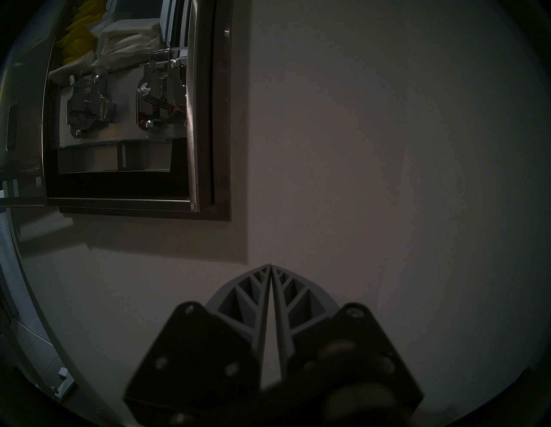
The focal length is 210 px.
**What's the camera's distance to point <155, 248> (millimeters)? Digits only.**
337

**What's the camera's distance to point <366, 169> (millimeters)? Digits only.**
288

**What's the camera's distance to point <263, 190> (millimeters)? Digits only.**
304

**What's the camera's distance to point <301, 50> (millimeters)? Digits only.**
256

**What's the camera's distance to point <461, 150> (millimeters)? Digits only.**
268

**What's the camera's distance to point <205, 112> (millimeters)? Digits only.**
258

